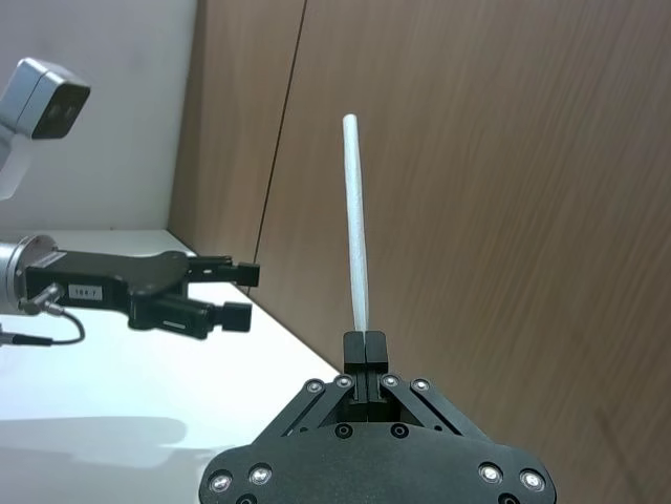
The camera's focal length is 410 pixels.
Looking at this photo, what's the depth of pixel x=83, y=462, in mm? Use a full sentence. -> In this image, the depth of pixel x=83, y=462 is roughly 353 mm.
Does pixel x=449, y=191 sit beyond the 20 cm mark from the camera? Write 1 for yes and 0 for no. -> 1
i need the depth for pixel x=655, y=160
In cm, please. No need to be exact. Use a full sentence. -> The distance from the camera to pixel x=655, y=160 is 31 cm.
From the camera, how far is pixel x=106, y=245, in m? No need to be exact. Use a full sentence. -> The camera sees pixel x=106, y=245 at a depth of 0.78 m.
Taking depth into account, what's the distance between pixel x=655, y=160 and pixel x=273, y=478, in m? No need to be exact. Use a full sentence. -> The distance separating pixel x=655, y=160 and pixel x=273, y=478 is roughly 0.36 m.
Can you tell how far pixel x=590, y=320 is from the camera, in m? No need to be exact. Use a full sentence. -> From the lens, pixel x=590, y=320 is about 0.35 m away.
